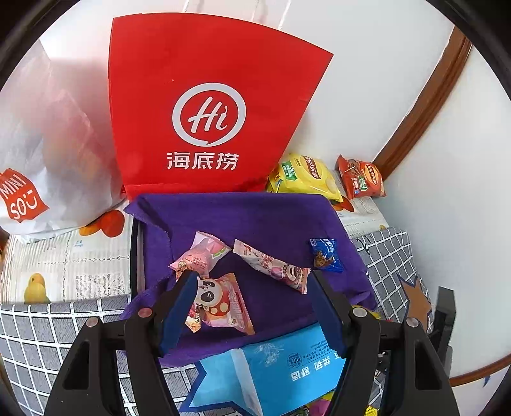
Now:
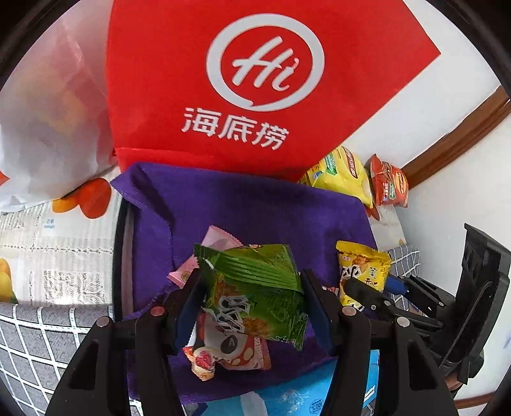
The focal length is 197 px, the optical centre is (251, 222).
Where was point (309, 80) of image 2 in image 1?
[239, 117]
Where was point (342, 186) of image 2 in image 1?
[304, 188]
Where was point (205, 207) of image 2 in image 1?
[192, 220]
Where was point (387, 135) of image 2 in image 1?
[344, 135]
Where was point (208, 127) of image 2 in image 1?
[184, 163]
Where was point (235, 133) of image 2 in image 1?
[202, 164]
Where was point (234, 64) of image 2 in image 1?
[189, 120]
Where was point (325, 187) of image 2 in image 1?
[288, 191]
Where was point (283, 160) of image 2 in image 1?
[241, 176]
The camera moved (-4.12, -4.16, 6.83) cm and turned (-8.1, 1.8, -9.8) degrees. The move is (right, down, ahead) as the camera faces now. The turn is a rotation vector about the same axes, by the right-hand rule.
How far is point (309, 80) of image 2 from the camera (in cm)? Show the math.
Same point in image 1: (239, 117)
Lens distortion: too large to triangulate
Depth ≈ 11.4 cm
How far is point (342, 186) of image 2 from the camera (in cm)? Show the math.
Same point in image 1: (304, 188)
Lens distortion: too large to triangulate
Depth ≈ 28.3 cm
